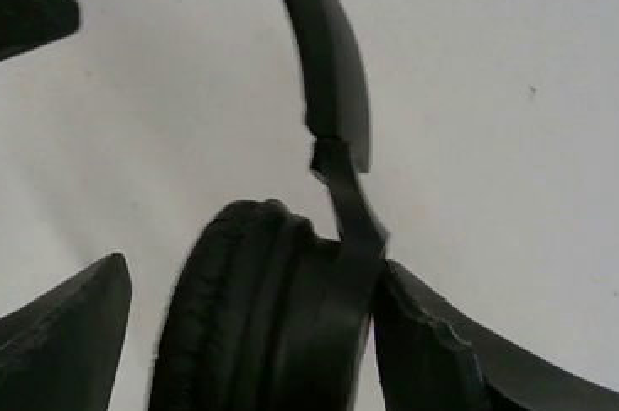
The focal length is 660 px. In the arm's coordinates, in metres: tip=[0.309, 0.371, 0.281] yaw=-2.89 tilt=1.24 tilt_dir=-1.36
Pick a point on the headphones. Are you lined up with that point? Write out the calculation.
Headphones: at (263, 339)
Where the gripper would land, going straight down: (249, 275)
Error right in the picture ≈ -0.001 m
Error up in the picture ≈ -0.018 m
Picture right, in the arm's axes = (cos(yaw), sin(yaw)) = (cos(-2.89), sin(-2.89)) = (-0.969, -0.249)
Picture up, in the arm's axes = (-sin(yaw), cos(yaw)) = (0.249, -0.969)
Move = error right × picture right + error up × picture up = -0.001 × (-0.969, -0.249) + (-0.018) × (0.249, -0.969) = (-0.004, 0.018) m
Goal = tip + move = (0.309, 0.371) + (-0.004, 0.018) = (0.305, 0.389) m
Length of the move = √((-0.004)² + 0.018²) = 0.018 m
Lined up (within 0.02 m)? 0.018 < 0.02, so yes
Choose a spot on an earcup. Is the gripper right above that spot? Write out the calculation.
Earcup: at (226, 266)
Where the gripper would land, going straight down: (249, 275)
Error right in the picture ≈ -0.008 m
Error up in the picture ≈ -0.005 m
Picture right, in the arm's axes = (cos(yaw), sin(yaw)) = (cos(-2.89), sin(-2.89)) = (-0.969, -0.249)
Picture up, in the arm's axes = (-sin(yaw), cos(yaw)) = (0.249, -0.969)
Move = error right × picture right + error up × picture up = -0.008 × (-0.969, -0.249) + (-0.005) × (0.249, -0.969) = (0.007, 0.007) m
Goal = tip + move = (0.309, 0.371) + (0.007, 0.007) = (0.316, 0.378) m
Length of the move = √(0.007² + 0.007²) = 0.010 m
Lined up (within 0.02 m)? 0.010 < 0.02, so yes
